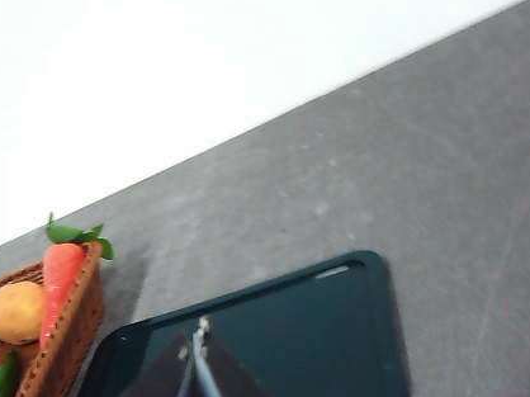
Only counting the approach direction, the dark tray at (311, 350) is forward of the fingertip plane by 21 centimeters.
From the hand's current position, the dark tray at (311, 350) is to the right.
